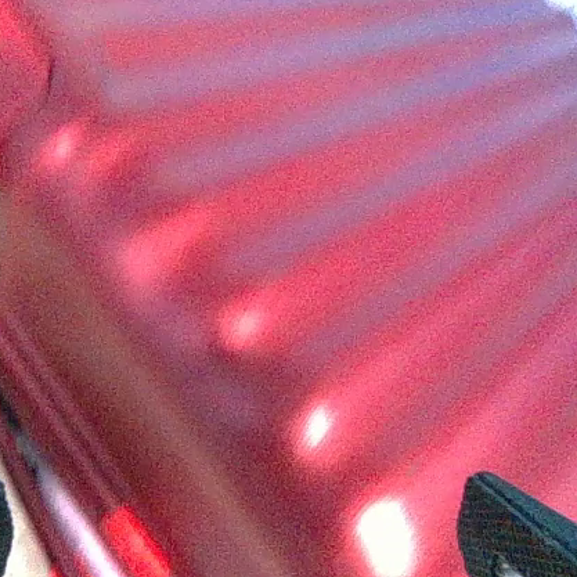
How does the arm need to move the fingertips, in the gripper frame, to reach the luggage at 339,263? Right: 3.7 cm; up: 0.4 cm; forward: 10.9 cm.
